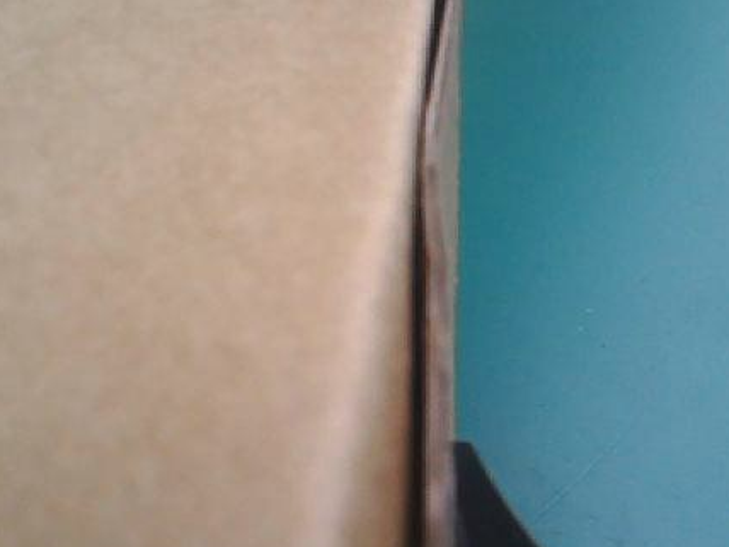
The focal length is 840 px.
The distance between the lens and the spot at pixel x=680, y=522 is 23.6 cm.
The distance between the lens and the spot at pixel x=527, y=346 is 27.4 cm.
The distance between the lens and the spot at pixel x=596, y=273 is 28.3 cm.
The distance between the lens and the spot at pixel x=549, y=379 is 26.7 cm.
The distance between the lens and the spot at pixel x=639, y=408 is 25.6 cm.
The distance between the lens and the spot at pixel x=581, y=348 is 27.0 cm.
